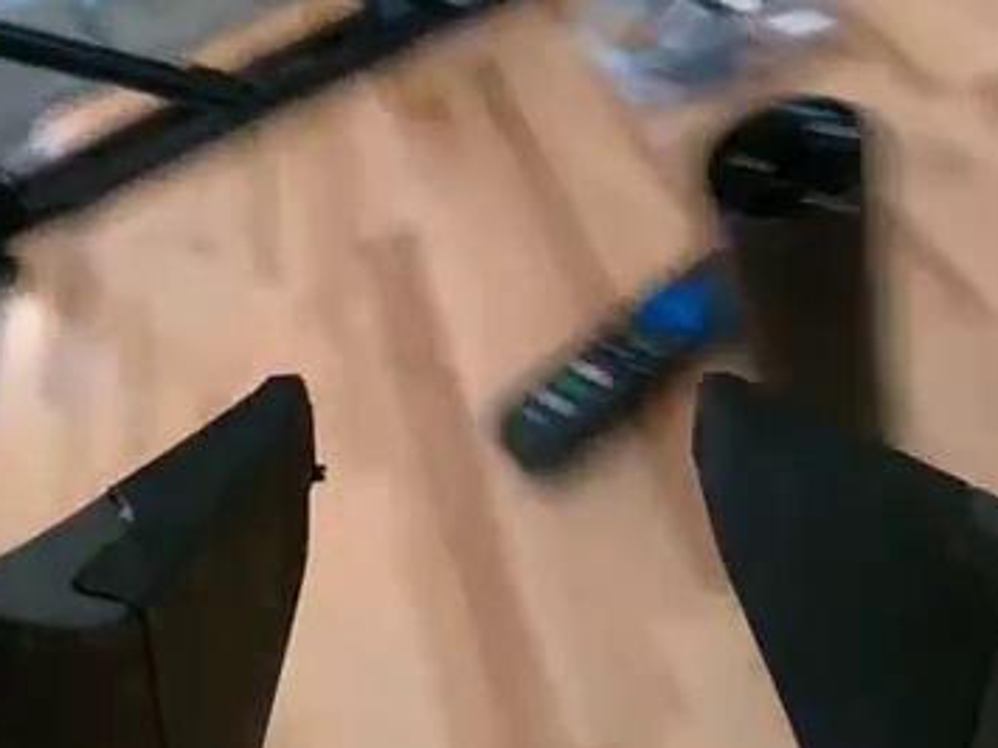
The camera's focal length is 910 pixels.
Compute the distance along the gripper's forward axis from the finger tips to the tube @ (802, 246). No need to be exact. 6 cm
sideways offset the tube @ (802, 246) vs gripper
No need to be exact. 6 cm right
